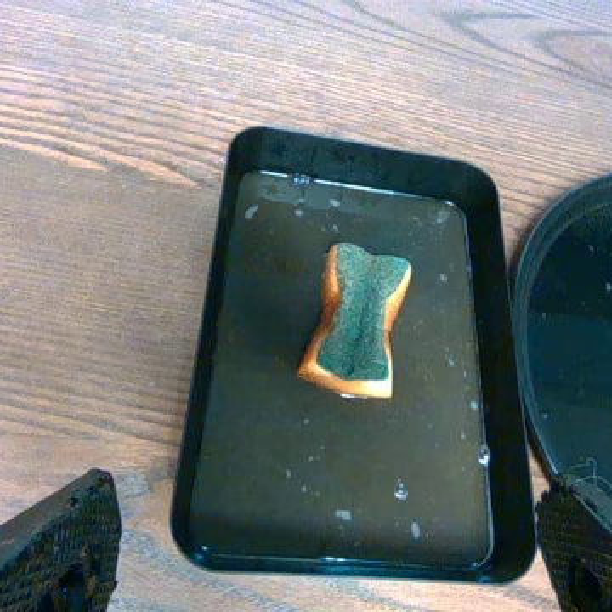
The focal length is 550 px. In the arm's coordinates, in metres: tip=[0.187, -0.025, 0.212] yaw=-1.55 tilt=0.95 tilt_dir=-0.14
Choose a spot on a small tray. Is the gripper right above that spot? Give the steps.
Small tray: pixel (335, 485)
Going straight down, the gripper lands at: (239, 559)
Error right in the image ≈ 0.051 m
Error up in the image ≈ 0.040 m
Image right, in the arm's axes = (cos(yaw), sin(yaw)) = (cos(-1.55), sin(-1.55)) = (0.021, -1.000)
Image up, in the arm's axes = (-sin(yaw), cos(yaw)) = (1.000, 0.021)
Move = error right * image right + error up * image up = 0.051 * (0.021, -1.000) + 0.040 * (1.000, 0.021) = (0.041, -0.050) m
Target = tip + move = (0.187, -0.025) + (0.041, -0.050) = (0.228, -0.075) m
Distance to move = sqrt(0.041^2 + (-0.050)^2) = 0.065 m
Lined up (within 0.02 m)? 0.065 >= 0.02, so no
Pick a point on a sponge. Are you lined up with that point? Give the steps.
Sponge: pixel (347, 364)
Going straight down, the gripper lands at: (239, 559)
Error right in the image ≈ 0.052 m
Error up in the image ≈ 0.103 m
Image right, in the arm's axes = (cos(yaw), sin(yaw)) = (cos(-1.55), sin(-1.55)) = (0.021, -1.000)
Image up, in the arm's axes = (-sin(yaw), cos(yaw)) = (1.000, 0.021)
Move = error right * image right + error up * image up = 0.052 * (0.021, -1.000) + 0.103 * (1.000, 0.021) = (0.104, -0.050) m
Target = tip + move = (0.187, -0.025) + (0.104, -0.050) = (0.291, -0.075) m
Distance to move = sqrt(0.104^2 + (-0.050)^2) = 0.115 m
Lined up (within 0.02 m)? 0.115 >= 0.02, so no
